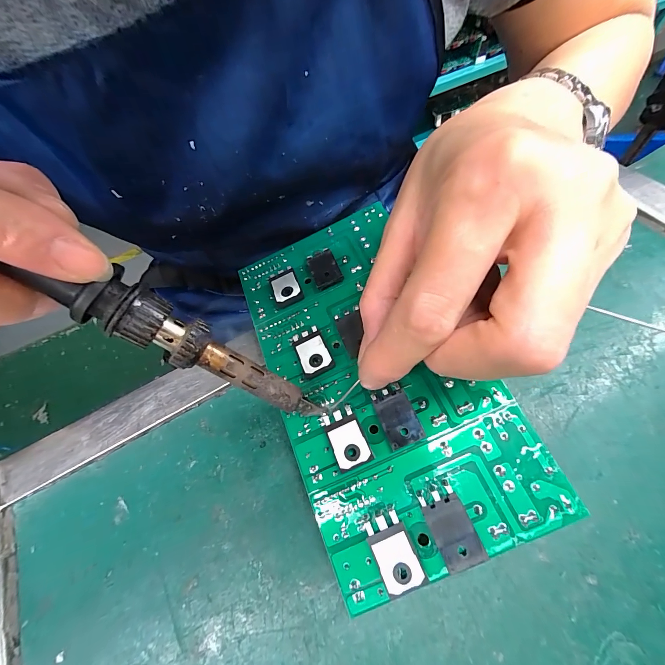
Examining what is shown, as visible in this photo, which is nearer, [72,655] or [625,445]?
[72,655]

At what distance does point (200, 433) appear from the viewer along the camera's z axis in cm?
16.4

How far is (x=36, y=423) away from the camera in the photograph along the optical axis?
3.226ft

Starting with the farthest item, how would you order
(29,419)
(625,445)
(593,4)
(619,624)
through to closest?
(29,419)
(593,4)
(625,445)
(619,624)

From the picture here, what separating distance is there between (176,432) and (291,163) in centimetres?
15.7

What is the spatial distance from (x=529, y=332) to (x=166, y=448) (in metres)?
0.17

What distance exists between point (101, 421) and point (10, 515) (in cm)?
5.0

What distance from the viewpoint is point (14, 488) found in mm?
150

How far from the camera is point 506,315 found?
0.08 meters

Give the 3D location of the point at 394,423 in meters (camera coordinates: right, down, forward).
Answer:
(0.026, 0.039, 0.136)

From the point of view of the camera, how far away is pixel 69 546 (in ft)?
0.47

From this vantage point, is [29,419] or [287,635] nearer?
[287,635]

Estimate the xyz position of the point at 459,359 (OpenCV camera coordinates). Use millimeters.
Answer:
(36, 8, 91)

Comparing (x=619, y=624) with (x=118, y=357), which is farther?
(x=118, y=357)

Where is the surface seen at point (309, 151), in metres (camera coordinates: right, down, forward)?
(-0.013, -0.101, 0.180)

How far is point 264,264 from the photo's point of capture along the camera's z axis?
19.5cm

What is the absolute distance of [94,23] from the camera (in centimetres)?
13.4

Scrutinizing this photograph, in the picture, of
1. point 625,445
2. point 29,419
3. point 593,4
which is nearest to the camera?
point 625,445

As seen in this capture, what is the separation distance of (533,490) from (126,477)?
178 millimetres

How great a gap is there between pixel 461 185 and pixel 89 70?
14.0 cm

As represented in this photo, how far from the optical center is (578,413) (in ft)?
0.52

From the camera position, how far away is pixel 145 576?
0.14m

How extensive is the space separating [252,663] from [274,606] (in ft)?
0.06
